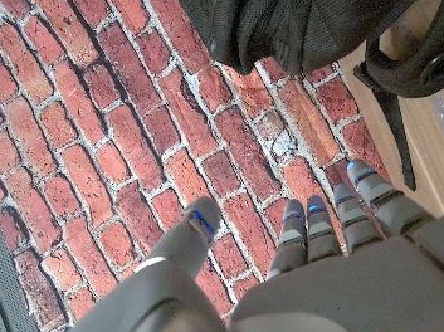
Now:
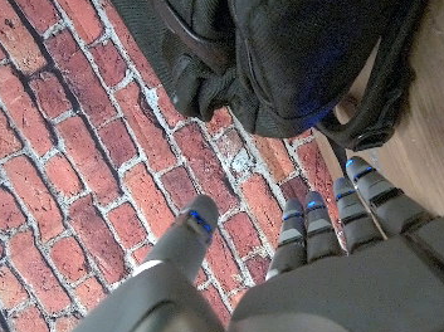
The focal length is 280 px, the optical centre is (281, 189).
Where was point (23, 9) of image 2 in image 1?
[78, 6]
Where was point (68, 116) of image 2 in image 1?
[117, 105]
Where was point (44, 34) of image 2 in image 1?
[96, 28]
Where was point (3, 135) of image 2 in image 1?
[61, 126]
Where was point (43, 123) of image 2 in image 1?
[95, 113]
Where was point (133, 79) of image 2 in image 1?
[176, 66]
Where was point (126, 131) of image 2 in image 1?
[169, 118]
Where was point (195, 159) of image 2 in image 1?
[236, 143]
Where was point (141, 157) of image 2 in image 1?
[183, 143]
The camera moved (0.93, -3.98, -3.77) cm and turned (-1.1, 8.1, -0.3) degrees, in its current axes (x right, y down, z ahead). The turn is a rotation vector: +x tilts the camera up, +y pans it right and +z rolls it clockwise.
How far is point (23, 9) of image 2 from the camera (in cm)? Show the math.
Match in image 1: (78, 6)
Lens distortion: small, but non-square pixels can throw off triangulation
Depth by eye ~ 56.0 cm
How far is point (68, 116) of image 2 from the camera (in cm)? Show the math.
Match in image 1: (117, 105)
Lens distortion: small, but non-square pixels can throw off triangulation
Depth by eye ~ 58.8 cm
